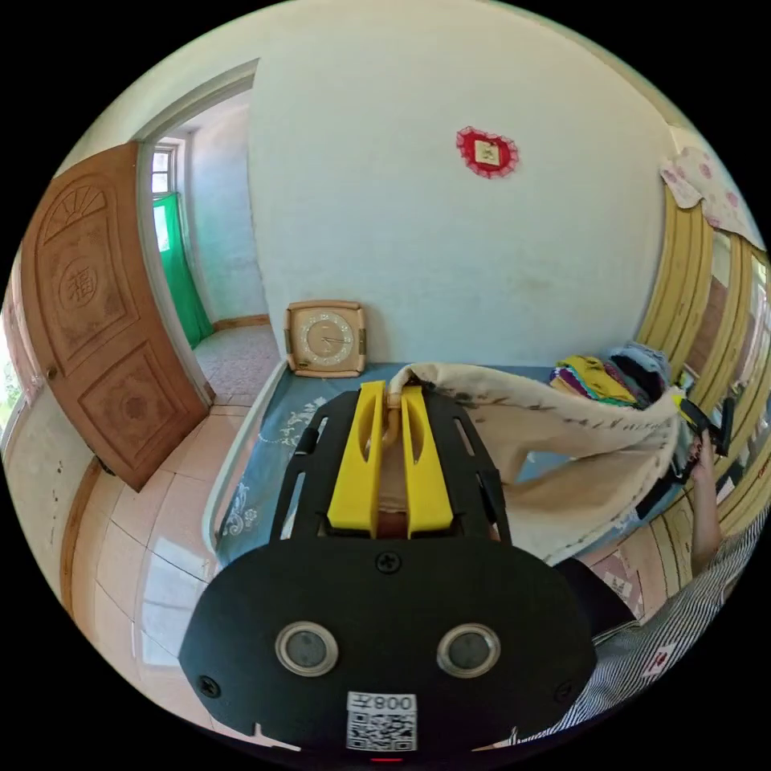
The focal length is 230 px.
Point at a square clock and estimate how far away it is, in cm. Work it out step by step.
Location: (325, 338)
Endpoints: (325, 300), (325, 377)
Size in pixels = 377 - 300 = 77 px
Real size ~ 36.6 cm
Distance = focal length * real size / size in pixels = 230 * 36.6 / 77 = 109.3 cm
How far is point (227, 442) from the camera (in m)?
1.391
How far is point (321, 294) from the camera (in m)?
0.950
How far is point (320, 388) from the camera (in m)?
1.036
